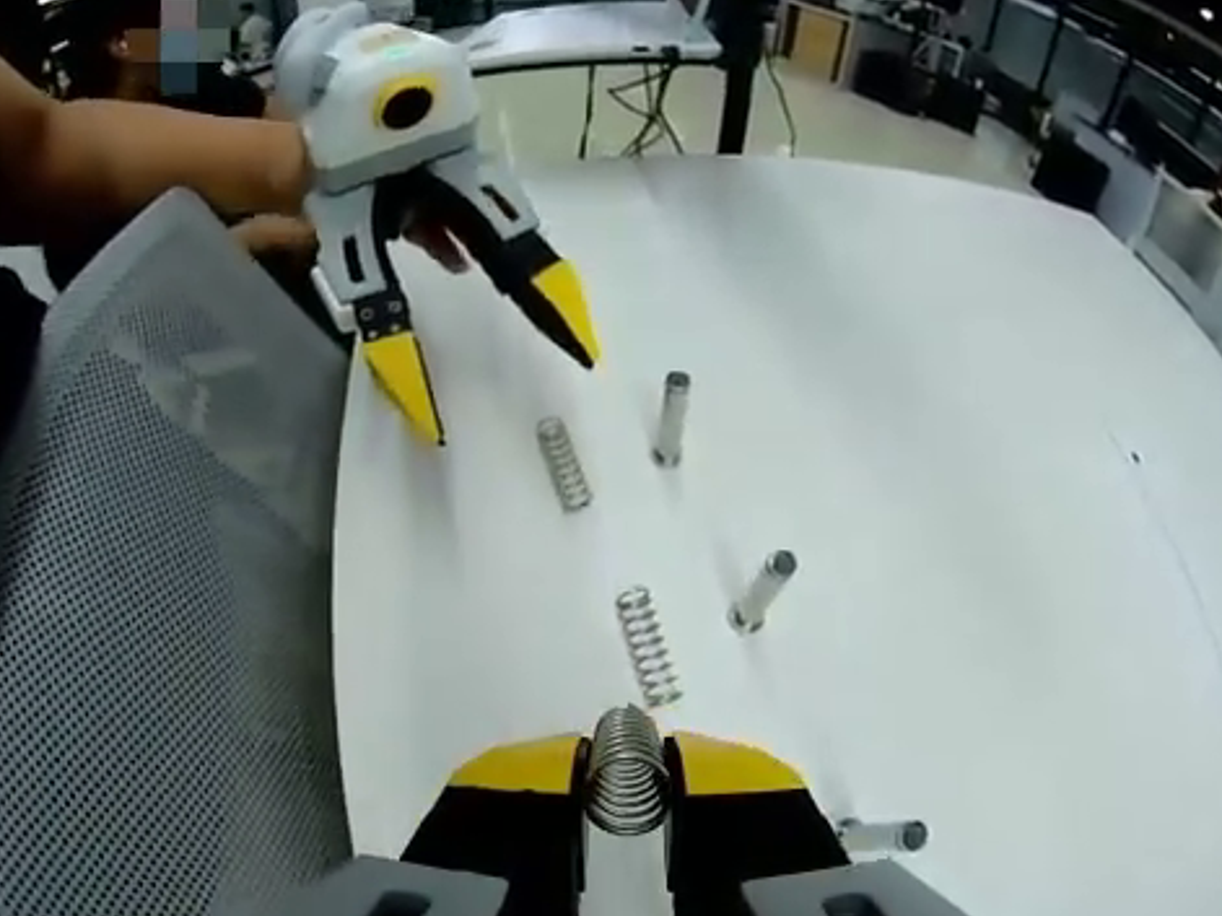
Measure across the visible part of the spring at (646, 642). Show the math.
Physical span ~ 5.4 cm
Edges: (628, 589), (667, 705)
Apparent span = sqrt((667 - 628)**2 + (705 - 589)**2) = 122 px
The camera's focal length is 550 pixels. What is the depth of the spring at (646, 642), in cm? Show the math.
Depth = focal length * physical span / apparent span = 550 * 5.4 / 122 = 24.3 cm
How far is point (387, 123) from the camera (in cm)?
16.6
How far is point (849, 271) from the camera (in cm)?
40.6
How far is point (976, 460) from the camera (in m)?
0.296
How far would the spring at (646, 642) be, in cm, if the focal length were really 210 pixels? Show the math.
Depth = focal length * physical span / apparent span = 210 * 5.4 / 122 = 9.3 cm
